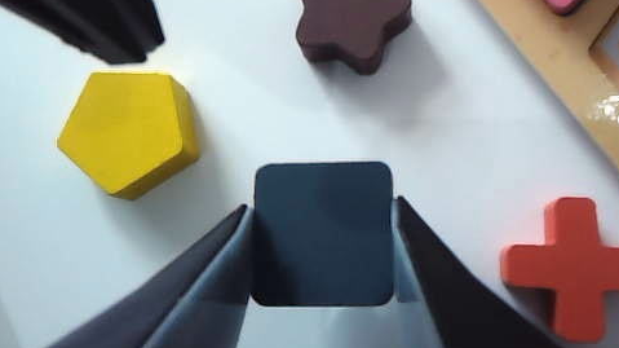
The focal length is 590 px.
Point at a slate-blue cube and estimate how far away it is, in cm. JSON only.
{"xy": [323, 233], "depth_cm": 11.3}
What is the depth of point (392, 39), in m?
0.173
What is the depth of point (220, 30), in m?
0.180
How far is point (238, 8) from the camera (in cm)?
18.1
